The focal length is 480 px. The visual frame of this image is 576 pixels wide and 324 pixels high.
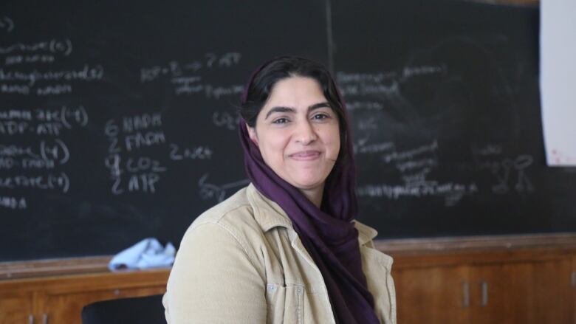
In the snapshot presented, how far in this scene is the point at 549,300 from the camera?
9.66 feet

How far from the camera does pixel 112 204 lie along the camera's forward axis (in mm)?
2385

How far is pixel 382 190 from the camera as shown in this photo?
2.80 meters

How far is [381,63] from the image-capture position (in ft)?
9.18

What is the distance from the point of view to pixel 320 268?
4.11 ft

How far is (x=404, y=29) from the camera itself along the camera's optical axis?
2.85 meters

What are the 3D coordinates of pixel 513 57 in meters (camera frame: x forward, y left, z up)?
(3.04, -1.42, 0.66)

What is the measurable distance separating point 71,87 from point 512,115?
254cm

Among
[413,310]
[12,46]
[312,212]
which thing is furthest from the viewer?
[413,310]

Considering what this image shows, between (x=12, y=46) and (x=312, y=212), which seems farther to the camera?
(x=12, y=46)

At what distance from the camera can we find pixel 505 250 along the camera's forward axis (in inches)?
112

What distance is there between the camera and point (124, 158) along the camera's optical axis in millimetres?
2408

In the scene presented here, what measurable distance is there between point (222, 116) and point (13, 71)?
1007mm

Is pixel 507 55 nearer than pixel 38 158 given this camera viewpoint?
No

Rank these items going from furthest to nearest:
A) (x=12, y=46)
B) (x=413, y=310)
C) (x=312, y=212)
(x=413, y=310) > (x=12, y=46) > (x=312, y=212)

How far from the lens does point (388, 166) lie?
2805 millimetres

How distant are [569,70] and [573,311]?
151 cm

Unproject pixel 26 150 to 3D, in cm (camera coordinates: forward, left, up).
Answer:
(229, 124, 5)

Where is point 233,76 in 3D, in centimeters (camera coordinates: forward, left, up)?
(258, 29, 46)

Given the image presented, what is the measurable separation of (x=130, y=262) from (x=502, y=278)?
2.10m

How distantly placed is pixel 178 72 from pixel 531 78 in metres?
2.18

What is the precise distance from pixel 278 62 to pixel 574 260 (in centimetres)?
262

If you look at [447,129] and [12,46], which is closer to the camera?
[12,46]
